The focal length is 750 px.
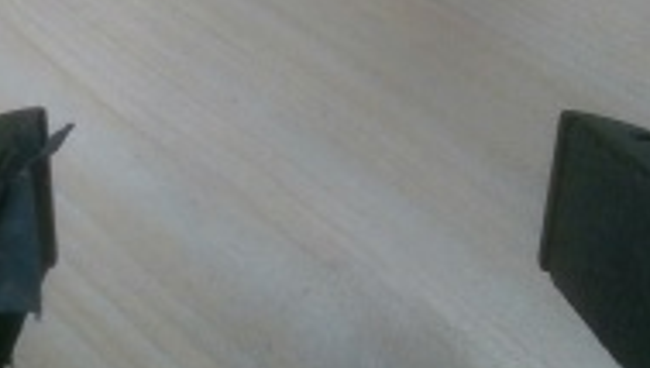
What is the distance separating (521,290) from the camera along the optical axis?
0.140 metres

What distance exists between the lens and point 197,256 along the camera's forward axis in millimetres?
138

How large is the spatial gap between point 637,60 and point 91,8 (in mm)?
120

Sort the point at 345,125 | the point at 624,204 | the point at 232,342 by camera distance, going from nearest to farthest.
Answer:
the point at 624,204, the point at 232,342, the point at 345,125

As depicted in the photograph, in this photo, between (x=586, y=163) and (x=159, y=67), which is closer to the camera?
(x=586, y=163)

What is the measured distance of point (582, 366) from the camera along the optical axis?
13.6 cm

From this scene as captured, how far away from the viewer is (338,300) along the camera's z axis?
0.449 feet

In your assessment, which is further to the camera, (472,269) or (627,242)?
(472,269)

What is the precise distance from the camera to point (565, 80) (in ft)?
0.535

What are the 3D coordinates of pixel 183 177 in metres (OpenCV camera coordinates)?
(-0.028, -0.001, 0.144)

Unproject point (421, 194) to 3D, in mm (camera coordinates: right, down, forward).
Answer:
(18, 2, 148)

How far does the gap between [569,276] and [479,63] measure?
0.233 feet

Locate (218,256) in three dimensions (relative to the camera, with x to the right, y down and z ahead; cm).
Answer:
(-2.0, 1.3, 13.8)

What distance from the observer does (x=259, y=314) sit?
13.5cm

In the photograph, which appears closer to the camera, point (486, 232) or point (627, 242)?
point (627, 242)

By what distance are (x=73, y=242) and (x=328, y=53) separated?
0.217 feet

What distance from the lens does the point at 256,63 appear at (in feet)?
0.517

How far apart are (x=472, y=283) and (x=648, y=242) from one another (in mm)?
55

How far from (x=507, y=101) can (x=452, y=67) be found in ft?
0.043

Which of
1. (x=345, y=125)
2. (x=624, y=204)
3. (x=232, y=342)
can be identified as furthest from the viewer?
(x=345, y=125)

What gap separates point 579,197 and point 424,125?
0.058 metres

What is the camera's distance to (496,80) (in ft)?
0.529

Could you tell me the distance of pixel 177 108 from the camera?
0.496ft
